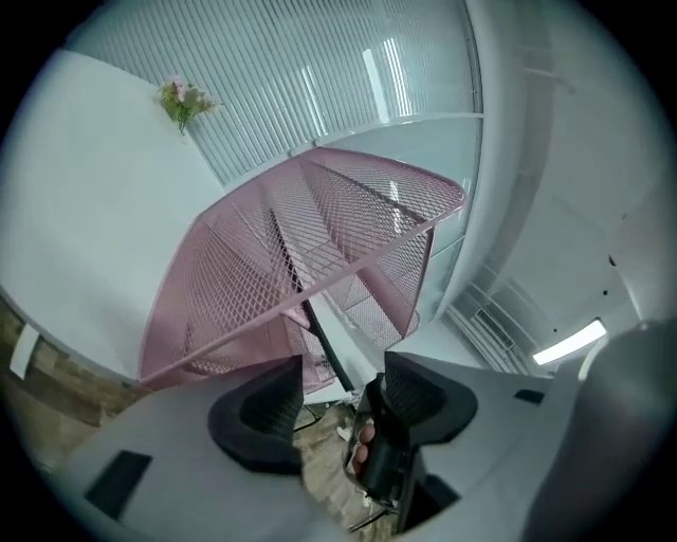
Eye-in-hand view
Query: Compute the depth of the surface at (x=438, y=295) in camera coordinates.
(1) 9.52 m
(2) 4.51 m
(3) 20.09 m
(4) 2.14 m
Result: (4)
Query: Need depth of the surface at (x=486, y=328) from the camera.
(1) 2.16 m
(2) 4.26 m
(3) 1.54 m
(4) 3.04 m
Result: (1)
Query: Need the closer of the surface at (x=463, y=317) and the surface at (x=217, y=191) to the camera.
(1) the surface at (x=463, y=317)
(2) the surface at (x=217, y=191)
Result: (2)
